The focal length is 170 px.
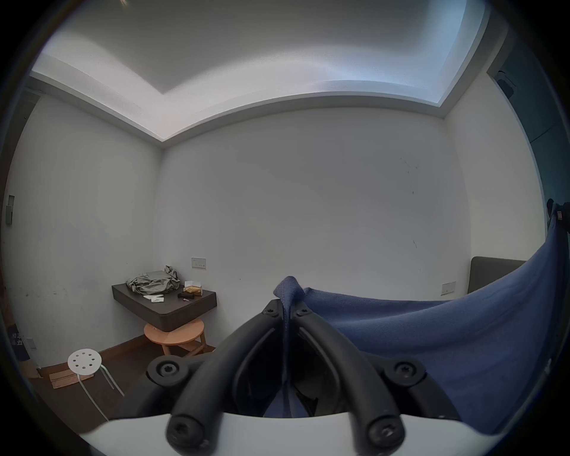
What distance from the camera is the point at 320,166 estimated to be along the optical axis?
1218 mm

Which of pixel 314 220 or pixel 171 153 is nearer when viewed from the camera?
pixel 314 220

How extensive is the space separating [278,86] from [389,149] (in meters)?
1.191

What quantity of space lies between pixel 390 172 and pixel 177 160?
212.8cm

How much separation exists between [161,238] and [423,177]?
102.94 inches

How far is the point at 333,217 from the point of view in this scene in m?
1.175

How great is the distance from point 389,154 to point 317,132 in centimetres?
61.7

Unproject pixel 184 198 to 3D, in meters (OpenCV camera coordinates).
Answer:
(-1.028, -0.305, 1.503)

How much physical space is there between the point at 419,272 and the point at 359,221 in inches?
25.06

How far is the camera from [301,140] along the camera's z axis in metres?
1.265

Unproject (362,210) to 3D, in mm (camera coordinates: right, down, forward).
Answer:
(558, -128, 1130)

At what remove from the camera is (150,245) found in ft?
5.133

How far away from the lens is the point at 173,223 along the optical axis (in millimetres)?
1522

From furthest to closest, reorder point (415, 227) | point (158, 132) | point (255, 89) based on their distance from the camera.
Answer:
point (158, 132) > point (255, 89) > point (415, 227)

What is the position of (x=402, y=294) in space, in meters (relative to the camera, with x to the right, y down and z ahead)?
(0.881, 0.496, 1.016)

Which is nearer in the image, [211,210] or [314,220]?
[314,220]

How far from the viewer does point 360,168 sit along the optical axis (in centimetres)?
114.9

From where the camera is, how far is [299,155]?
126.1 cm

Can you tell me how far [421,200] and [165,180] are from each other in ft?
8.391

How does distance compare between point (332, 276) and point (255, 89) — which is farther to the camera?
point (255, 89)

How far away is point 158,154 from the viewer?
1.610m

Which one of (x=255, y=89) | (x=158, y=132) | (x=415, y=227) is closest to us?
(x=415, y=227)

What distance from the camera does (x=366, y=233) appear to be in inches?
43.91
